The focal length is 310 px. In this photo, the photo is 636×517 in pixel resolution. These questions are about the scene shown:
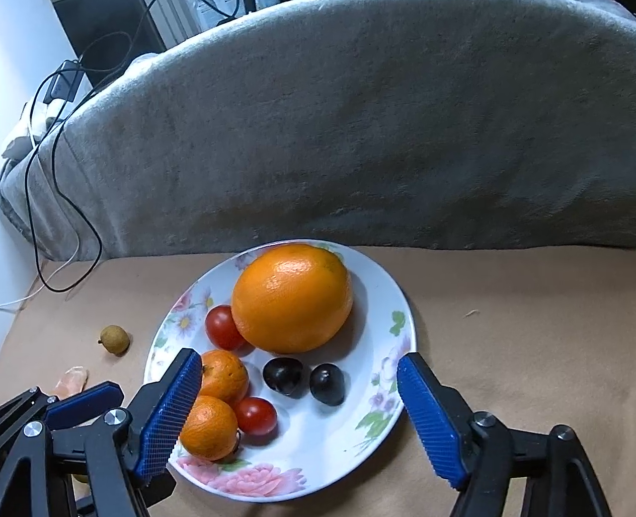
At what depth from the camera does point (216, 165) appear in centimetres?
21.5

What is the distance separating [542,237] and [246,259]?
0.234 m

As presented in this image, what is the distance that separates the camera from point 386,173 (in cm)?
19.4

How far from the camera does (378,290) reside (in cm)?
18.8

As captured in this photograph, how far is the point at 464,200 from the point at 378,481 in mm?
181

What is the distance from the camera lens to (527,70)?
0.115 m

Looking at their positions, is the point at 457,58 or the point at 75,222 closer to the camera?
the point at 457,58

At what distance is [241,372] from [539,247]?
0.237 meters

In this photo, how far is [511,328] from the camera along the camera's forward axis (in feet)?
0.548

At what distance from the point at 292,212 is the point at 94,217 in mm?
254

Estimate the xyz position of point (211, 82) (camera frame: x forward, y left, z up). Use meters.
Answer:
(0.164, 0.065, 0.111)

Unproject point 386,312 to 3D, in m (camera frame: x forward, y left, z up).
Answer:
(0.178, -0.041, -0.032)

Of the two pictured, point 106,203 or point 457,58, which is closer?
point 457,58

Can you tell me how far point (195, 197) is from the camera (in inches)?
9.62

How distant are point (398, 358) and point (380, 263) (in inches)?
3.78

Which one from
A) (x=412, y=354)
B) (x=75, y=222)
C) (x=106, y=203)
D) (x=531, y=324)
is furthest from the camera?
(x=75, y=222)

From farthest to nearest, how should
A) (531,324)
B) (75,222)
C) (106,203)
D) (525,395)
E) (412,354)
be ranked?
(75,222), (106,203), (531,324), (525,395), (412,354)

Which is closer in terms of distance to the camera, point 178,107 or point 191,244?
point 178,107

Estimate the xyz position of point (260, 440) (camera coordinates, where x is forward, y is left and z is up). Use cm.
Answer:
(15.7, 3.2, -10.6)

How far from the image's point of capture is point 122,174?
0.775 ft

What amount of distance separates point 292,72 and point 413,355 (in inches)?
6.16

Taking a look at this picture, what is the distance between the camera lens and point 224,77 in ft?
0.525

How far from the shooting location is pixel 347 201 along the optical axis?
0.219 m
